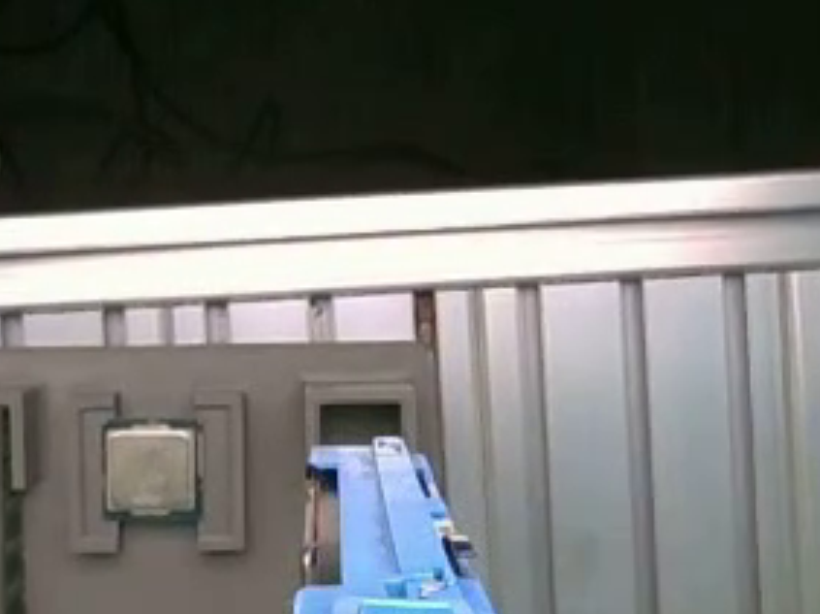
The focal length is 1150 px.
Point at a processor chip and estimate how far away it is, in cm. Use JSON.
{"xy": [146, 478], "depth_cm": 42.5}
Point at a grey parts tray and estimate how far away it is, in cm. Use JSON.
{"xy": [152, 586], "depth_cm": 43.6}
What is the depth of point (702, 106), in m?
1.286
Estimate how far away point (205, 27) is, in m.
1.286
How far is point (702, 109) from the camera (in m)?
1.286
